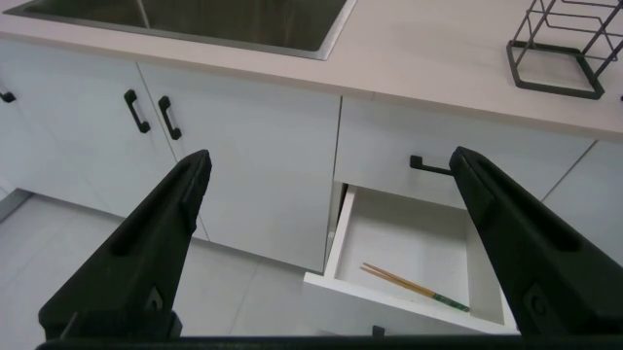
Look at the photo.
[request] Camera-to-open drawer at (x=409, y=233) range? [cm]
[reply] 78.5 cm
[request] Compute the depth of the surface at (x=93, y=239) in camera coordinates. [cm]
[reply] 112.5 cm
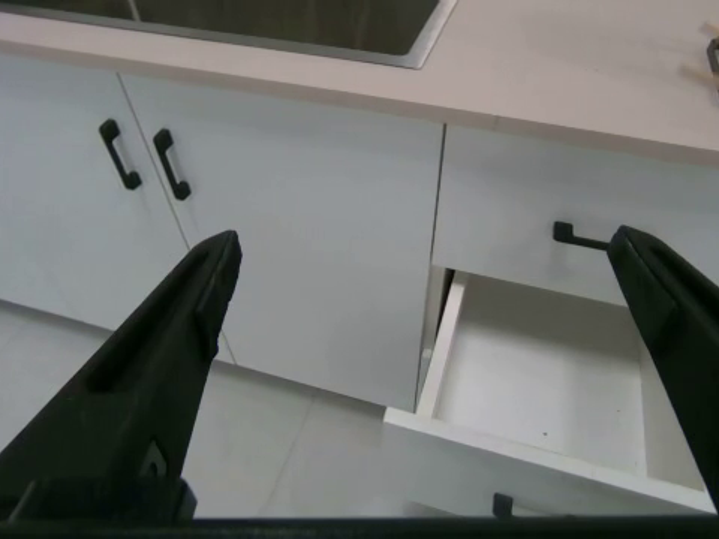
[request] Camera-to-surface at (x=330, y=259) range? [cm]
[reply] 69.1 cm
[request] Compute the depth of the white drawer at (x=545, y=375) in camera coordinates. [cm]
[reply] 71.7 cm
